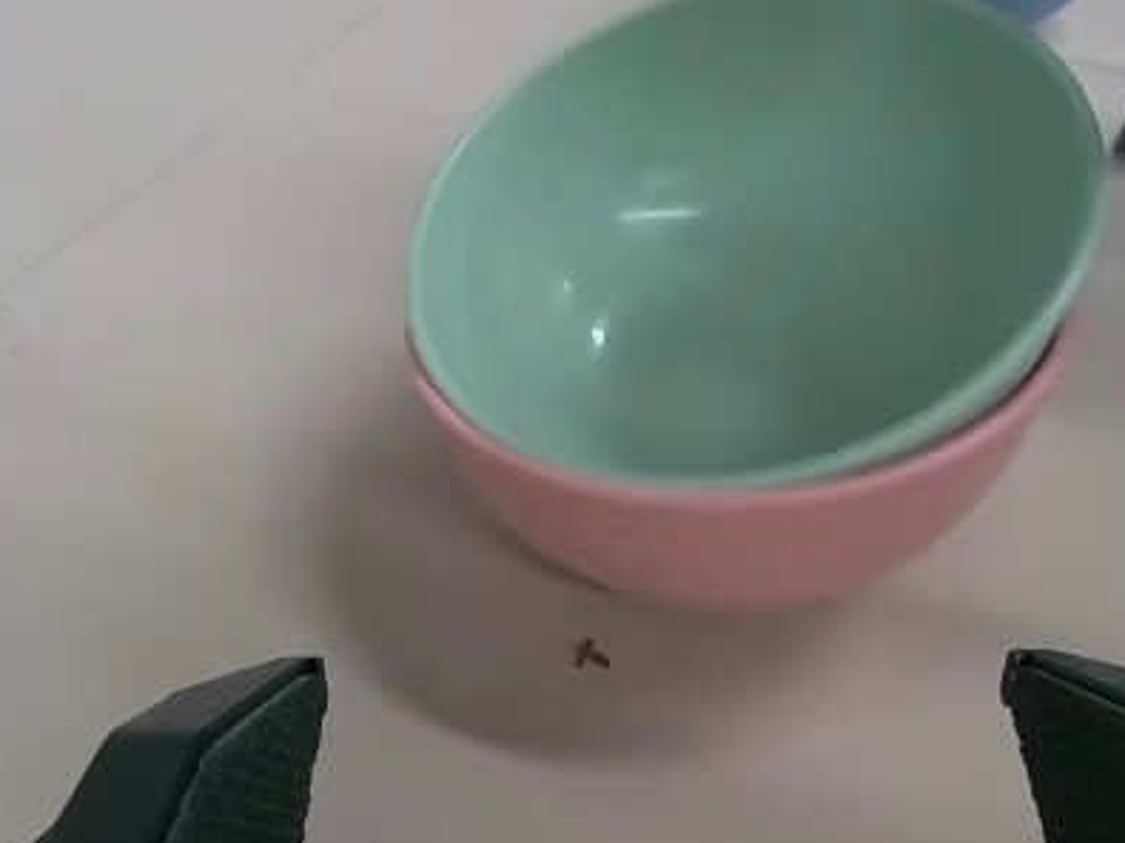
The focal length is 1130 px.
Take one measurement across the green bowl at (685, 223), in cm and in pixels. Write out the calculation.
True size ≈ 12.7 cm
Edges: (426, 205), (1091, 252)
Apparent size = √((1091 - 426)² + (252 - 205)²) = 667 px
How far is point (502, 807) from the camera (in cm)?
21.1
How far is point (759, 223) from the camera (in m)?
0.26
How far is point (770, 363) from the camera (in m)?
0.26
